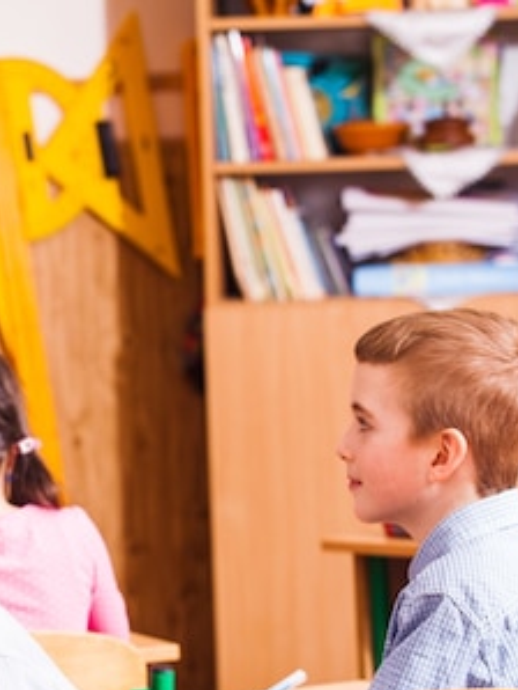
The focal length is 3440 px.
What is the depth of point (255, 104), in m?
8.050
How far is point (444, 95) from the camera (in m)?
8.201
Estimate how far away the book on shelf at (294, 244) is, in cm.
813.7
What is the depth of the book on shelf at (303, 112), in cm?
809.7
